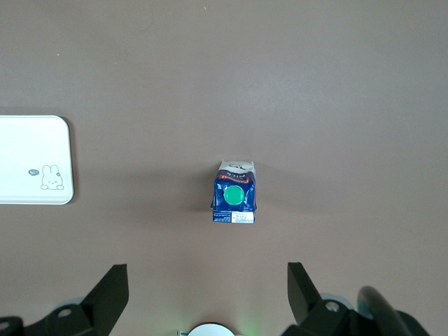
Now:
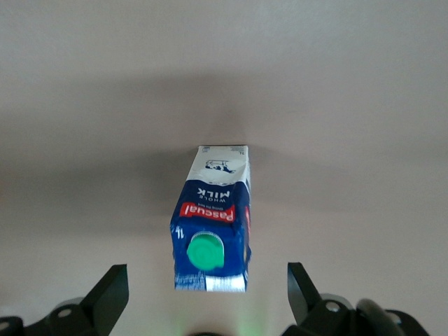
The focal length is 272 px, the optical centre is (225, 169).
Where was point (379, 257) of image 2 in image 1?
[345, 252]
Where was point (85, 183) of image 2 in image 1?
[140, 183]
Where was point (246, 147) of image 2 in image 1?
[252, 162]
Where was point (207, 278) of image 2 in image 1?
[232, 213]
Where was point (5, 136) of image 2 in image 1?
[95, 147]
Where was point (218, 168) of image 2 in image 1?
[237, 167]
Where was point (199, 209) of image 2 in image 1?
[229, 177]
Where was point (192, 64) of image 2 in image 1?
[223, 110]
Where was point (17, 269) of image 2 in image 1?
[70, 253]
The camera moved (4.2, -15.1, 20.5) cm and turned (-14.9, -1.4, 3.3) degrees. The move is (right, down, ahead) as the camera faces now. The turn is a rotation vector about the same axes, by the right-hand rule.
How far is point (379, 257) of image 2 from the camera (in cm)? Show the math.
Match in image 1: (345, 252)
Lens distortion: small
With the camera's turn undone = (345, 252) rotated by (14.9, 1.4, -3.3) degrees = (350, 172)
Disparity in y = 172 - 257 = -85 px
Pixels from centre = 172 - 169 = 3 px
Depth = (focal length * move down - pixels from centre * move ahead) / disparity = (272 * (-15.1) - 3 * 20.5) / (-85) = (-4107.2 - 61.5) / (-85) = -4168.7 / (-85) = 49.0 cm
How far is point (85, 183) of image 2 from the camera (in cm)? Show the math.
Match in image 1: (140, 183)
Lens distortion: small
With the camera's turn undone = (140, 183) rotated by (14.9, 1.4, -3.3) degrees = (145, 116)
Disparity in y = 116 - 183 = -67 px
Pixels from centre = 116 - 169 = -53 px
Depth = (focal length * move down - pixels from centre * move ahead) / disparity = (272 * (-15.1) - (-53) * 20.5) / (-67) = (-4107.2 - (-1086.5)) / (-67) = -3020.7 / (-67) = 45.1 cm
